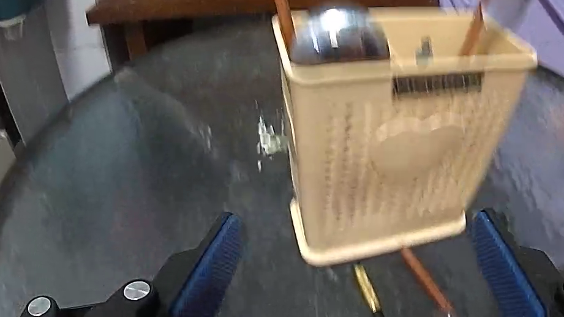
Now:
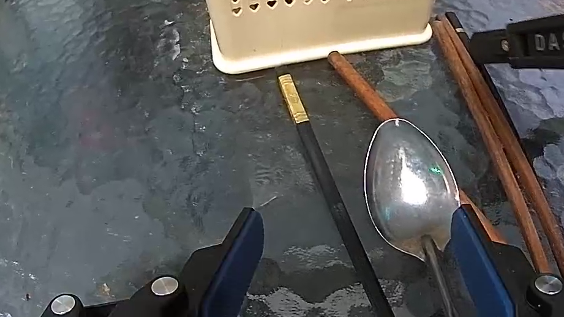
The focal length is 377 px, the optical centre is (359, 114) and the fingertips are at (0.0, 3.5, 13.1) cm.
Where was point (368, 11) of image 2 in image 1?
[420, 214]
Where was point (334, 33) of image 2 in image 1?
[394, 230]
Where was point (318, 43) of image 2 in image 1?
[383, 238]
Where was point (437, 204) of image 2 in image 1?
out of view
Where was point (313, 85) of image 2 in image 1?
[379, 272]
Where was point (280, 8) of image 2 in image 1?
[357, 220]
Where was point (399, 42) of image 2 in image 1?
[441, 232]
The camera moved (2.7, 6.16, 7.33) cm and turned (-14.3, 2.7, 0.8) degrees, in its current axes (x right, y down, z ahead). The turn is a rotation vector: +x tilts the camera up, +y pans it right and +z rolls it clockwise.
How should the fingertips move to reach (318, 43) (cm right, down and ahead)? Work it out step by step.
In image 1: (383, 238)
Lens distortion: too large to triangulate
Estimated depth ≈ 20.5 cm
Right of the camera = (x − centre x) × depth ÷ focal length = (318 − 359) × 20.5 ÷ 377 = -2.2 cm
Down from the camera = (y − centre y) × depth ÷ focal length = (43 − 114) × 20.5 ÷ 377 = -3.9 cm
Offset = (right, down, depth) − fingertips = (-2.2, -3.9, 20.5) − (0.0, 3.5, 13.1) = (-2.2, -7.4, 7.4) cm
Is that point where the fingertips would close? no
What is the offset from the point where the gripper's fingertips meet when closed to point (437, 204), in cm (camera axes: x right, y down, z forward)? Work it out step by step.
In image 1: out of view, so can't triangulate
Estimated depth ≈ 13.9 cm
Right of the camera ≈ 3.0 cm
Down from the camera ≈ 3.5 cm
Offset = (right, down, depth) − fingertips = (3.0, 3.5, 13.9) − (0.0, 3.5, 13.1) = (3.0, 0.0, 0.8) cm
Is that point where the fingertips would close? maybe
